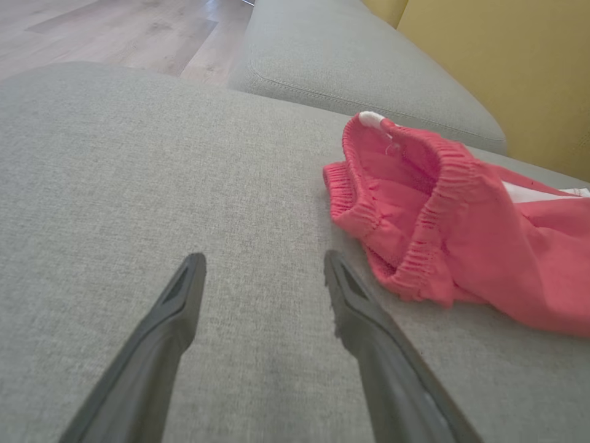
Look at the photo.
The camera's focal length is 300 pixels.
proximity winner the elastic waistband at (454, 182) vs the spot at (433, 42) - the elastic waistband at (454, 182)
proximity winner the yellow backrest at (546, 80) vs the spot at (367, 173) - the spot at (367, 173)
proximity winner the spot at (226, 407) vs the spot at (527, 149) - the spot at (226, 407)
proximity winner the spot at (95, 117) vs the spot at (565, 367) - the spot at (565, 367)
